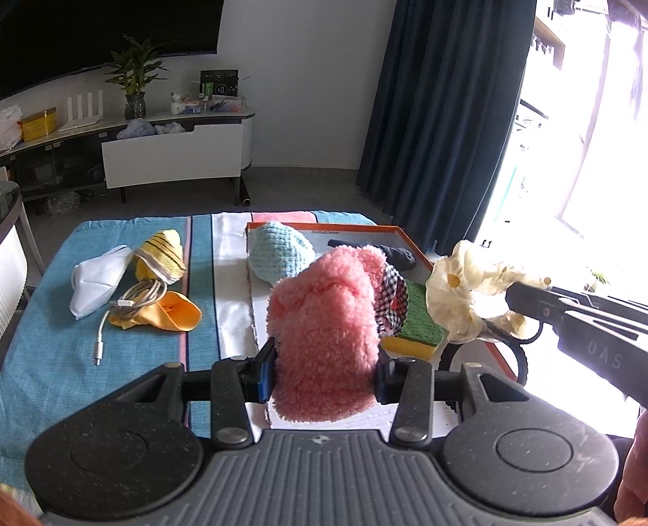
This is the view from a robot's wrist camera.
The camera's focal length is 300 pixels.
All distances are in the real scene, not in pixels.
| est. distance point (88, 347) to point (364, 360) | 27 cm |
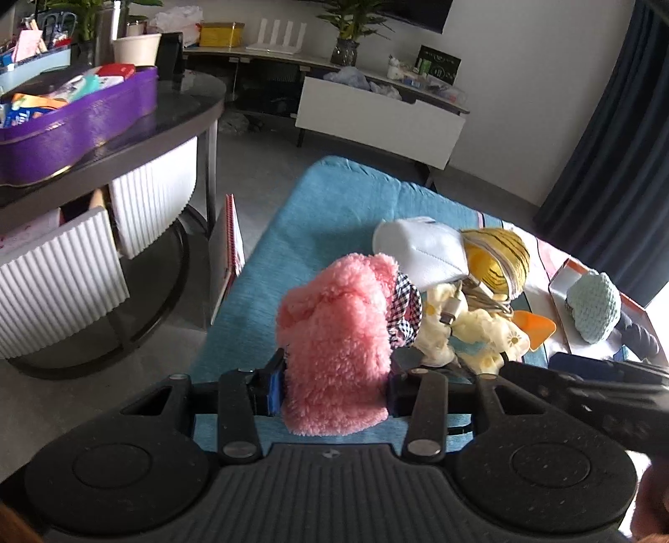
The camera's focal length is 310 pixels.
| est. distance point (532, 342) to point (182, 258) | 65 cm |
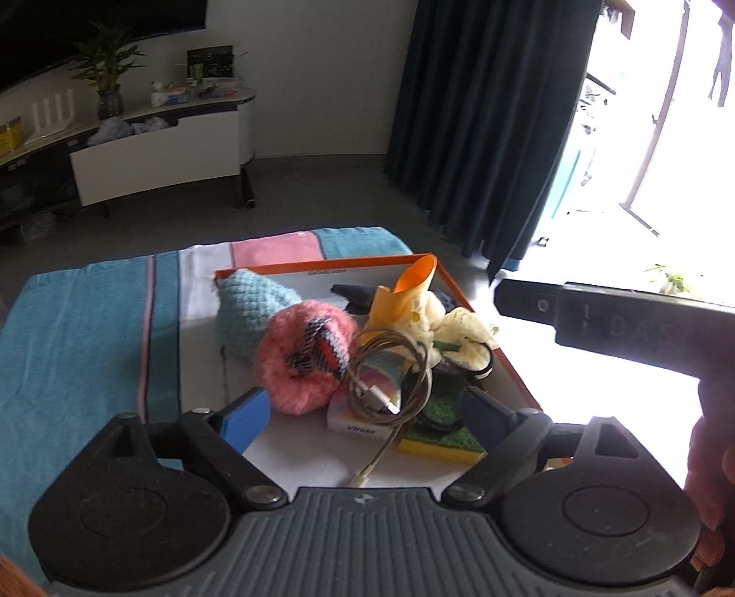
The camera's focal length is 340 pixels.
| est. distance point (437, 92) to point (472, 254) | 61 cm |
